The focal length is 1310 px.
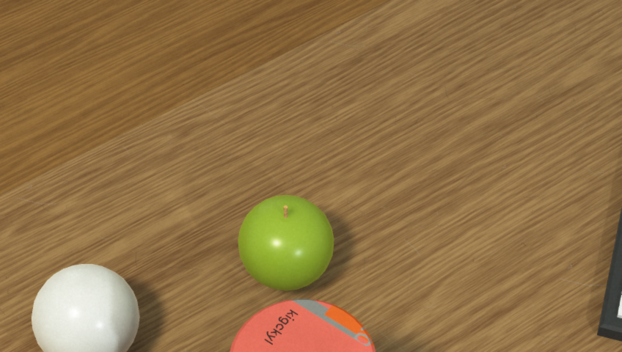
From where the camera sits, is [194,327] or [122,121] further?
[122,121]

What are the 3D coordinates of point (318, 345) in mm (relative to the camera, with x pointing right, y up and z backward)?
(4, -92, -709)

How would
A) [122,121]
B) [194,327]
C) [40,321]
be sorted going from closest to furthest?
[40,321], [194,327], [122,121]

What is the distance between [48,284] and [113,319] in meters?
0.047

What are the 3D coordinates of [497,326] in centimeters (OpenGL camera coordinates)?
(12.2, -9.9, -86.2)

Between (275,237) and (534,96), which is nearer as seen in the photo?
(275,237)

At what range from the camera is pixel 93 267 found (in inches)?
32.20

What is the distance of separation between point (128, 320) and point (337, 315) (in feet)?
0.508

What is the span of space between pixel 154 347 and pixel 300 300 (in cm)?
16.2

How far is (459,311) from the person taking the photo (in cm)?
86.9

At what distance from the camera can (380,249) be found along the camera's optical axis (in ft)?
2.952

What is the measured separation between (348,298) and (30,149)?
44.45 inches

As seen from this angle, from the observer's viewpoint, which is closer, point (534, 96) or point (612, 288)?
point (612, 288)

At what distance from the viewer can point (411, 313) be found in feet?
2.848

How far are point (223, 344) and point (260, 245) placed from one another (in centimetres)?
7.0

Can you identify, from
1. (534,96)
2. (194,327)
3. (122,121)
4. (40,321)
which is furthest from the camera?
(122,121)

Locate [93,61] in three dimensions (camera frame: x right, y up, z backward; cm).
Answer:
(-33.4, 17.5, -201.9)

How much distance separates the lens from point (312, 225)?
845 mm

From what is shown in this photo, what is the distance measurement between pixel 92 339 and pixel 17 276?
11.5 cm

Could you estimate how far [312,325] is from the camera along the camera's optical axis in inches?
28.24

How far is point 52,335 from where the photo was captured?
31.37 inches

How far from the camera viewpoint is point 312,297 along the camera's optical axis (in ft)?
2.872

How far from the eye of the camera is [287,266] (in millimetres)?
839
